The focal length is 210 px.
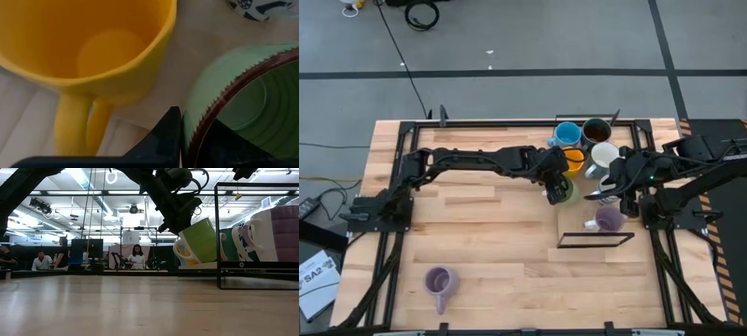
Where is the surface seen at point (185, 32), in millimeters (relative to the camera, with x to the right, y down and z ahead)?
(34, -49, 195)

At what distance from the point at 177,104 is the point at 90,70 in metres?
0.079

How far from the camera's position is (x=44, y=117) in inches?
8.79

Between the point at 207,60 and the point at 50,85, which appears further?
the point at 207,60

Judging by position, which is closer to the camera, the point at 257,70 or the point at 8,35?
the point at 257,70

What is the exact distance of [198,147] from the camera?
71 mm

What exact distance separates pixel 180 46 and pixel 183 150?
131mm

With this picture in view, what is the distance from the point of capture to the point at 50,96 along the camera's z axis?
9.02 inches

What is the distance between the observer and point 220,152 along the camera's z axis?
0.201ft

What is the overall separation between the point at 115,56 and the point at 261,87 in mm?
117

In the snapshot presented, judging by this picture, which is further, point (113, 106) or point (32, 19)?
point (113, 106)

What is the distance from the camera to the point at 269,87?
12.8 centimetres

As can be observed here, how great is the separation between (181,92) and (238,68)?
0.109 meters

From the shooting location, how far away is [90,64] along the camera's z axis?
18.2 centimetres

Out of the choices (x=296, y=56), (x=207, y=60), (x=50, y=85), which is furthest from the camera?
(x=207, y=60)

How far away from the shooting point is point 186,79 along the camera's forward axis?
18.3 centimetres

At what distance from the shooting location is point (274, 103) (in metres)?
0.128

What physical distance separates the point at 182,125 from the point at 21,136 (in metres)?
0.194

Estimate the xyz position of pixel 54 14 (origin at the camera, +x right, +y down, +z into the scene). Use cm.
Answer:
(-6.1, -4.5, 14.1)

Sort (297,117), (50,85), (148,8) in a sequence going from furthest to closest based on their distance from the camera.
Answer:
(148,8) > (297,117) > (50,85)

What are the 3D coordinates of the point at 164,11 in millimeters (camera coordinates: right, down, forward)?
(8, -38, 111)

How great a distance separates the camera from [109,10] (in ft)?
0.546

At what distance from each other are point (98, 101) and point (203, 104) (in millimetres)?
66
